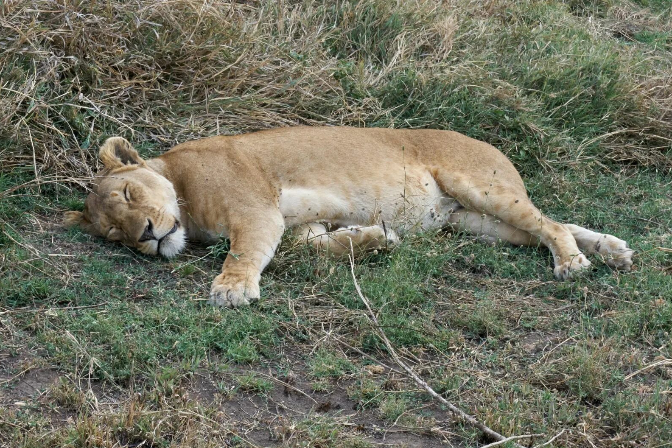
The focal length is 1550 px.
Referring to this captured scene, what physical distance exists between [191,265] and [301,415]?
249 centimetres

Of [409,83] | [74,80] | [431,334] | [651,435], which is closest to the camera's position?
[651,435]

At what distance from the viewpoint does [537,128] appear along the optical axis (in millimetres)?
12133

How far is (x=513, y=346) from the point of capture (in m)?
7.32

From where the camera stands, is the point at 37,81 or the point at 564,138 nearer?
the point at 37,81

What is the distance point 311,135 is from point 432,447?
4477 millimetres

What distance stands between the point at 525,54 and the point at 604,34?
2.45 m

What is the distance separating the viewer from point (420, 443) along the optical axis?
591 cm

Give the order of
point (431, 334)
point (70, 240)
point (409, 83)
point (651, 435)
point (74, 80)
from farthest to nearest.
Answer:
point (409, 83) > point (74, 80) > point (70, 240) > point (431, 334) > point (651, 435)

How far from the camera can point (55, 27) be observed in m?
10.7

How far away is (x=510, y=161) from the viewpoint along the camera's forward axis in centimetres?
1066

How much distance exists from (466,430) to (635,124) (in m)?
7.48

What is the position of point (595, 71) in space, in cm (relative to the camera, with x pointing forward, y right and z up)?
(1337, 224, 131)

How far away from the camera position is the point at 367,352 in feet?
23.5

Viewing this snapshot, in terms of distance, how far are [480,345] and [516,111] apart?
538 cm

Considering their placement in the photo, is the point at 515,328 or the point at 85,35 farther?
the point at 85,35

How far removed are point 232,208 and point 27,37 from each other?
241 cm

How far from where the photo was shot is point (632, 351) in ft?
23.3

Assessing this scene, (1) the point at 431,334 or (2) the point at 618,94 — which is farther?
(2) the point at 618,94

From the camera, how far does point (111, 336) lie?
684 cm

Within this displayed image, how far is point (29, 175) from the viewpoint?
32.3 feet

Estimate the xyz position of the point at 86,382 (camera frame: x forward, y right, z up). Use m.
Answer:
(6.33, -1.02, -0.64)

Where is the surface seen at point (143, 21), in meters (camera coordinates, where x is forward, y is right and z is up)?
(11.19, -1.39, 1.46)
